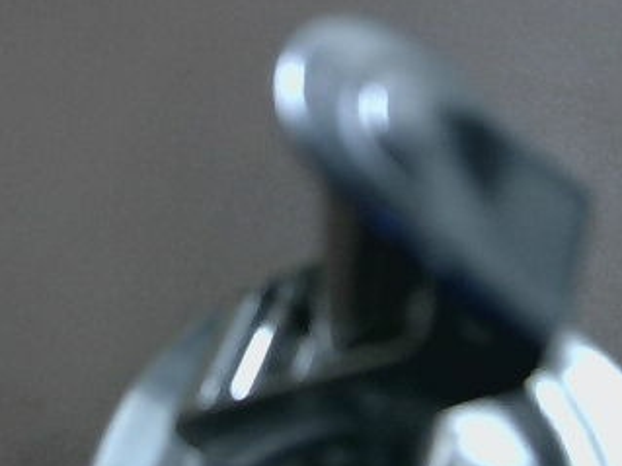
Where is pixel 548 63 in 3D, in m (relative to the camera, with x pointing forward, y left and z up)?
(0.313, -0.082, 0.059)

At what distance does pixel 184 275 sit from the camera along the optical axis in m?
0.267

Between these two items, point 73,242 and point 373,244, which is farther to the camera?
point 73,242

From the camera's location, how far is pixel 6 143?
28.3 centimetres

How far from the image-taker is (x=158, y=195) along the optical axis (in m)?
0.279

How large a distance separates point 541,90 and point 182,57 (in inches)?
4.84

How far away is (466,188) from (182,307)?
0.115 meters

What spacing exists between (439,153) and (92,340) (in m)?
0.125

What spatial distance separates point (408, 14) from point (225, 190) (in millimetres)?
98

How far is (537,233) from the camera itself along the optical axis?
0.589 feet

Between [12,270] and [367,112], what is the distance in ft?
0.429

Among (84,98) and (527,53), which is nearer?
(84,98)

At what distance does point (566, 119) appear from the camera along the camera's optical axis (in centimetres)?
30.3

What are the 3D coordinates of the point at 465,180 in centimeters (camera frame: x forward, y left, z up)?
(17.7, -3.0, 1.0)

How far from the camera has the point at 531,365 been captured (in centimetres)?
16.1

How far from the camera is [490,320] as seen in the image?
157mm

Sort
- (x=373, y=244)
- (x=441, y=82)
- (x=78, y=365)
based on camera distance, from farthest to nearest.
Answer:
1. (x=441, y=82)
2. (x=78, y=365)
3. (x=373, y=244)

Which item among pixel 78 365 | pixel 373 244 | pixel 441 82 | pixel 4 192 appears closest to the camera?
pixel 373 244

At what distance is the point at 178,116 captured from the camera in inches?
11.54

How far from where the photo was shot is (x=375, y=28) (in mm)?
314

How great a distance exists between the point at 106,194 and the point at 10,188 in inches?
1.17

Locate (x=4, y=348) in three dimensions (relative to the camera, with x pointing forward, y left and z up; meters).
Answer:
(0.252, 0.086, -0.032)
